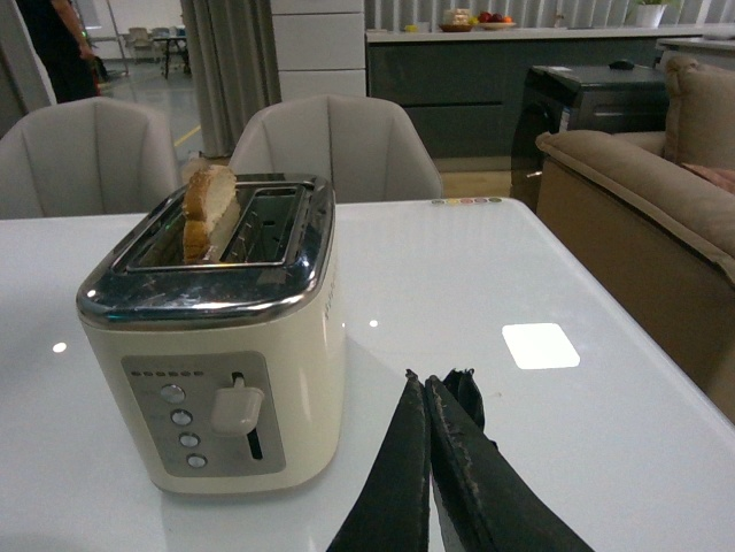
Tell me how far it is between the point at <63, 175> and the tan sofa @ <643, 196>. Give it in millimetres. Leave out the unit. 1430
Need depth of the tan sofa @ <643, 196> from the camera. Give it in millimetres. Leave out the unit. 1192
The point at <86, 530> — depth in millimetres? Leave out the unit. 342
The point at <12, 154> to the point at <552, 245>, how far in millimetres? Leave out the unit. 1133
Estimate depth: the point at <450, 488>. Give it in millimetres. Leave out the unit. 75
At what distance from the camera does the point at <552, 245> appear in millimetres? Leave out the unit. 723
